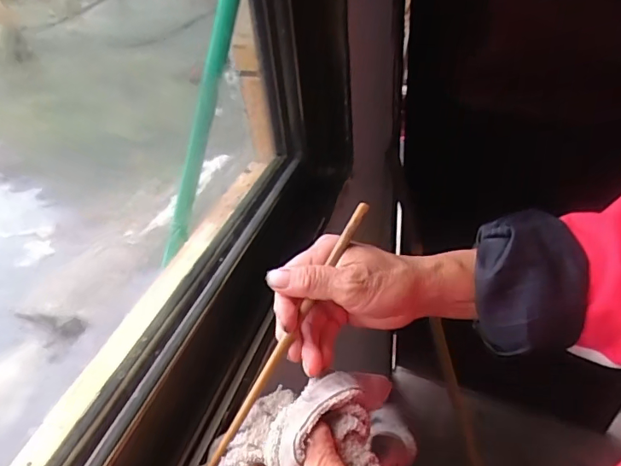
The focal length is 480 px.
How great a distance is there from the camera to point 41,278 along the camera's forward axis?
7.834 ft

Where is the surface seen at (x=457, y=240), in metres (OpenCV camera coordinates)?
(0.340, 0.017, 1.095)

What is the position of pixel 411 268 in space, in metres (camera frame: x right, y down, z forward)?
(0.070, 0.025, 0.329)

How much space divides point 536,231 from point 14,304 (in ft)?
7.928

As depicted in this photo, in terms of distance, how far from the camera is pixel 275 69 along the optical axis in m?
0.478

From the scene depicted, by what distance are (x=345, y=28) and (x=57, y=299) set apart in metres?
2.121

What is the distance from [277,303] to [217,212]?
0.285m

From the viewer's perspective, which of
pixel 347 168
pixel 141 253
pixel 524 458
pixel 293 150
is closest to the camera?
pixel 293 150

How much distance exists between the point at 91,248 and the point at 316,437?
93.36 inches

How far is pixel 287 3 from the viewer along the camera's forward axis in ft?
1.475

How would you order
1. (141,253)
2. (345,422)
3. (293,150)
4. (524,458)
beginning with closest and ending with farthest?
(345,422)
(293,150)
(524,458)
(141,253)

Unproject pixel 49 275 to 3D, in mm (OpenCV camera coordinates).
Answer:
(-1276, 207, 2395)

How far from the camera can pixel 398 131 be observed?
82.8cm

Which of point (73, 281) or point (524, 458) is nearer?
point (524, 458)

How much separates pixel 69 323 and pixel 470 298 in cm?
210.0

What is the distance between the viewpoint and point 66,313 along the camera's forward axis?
2.120 metres

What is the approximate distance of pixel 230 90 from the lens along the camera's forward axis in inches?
23.29

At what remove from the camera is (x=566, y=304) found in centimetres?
32.9

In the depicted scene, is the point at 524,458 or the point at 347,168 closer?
the point at 347,168

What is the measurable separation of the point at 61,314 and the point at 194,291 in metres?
2.023

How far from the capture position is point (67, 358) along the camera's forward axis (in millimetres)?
2026

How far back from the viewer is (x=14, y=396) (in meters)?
1.900

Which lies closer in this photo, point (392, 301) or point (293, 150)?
point (392, 301)
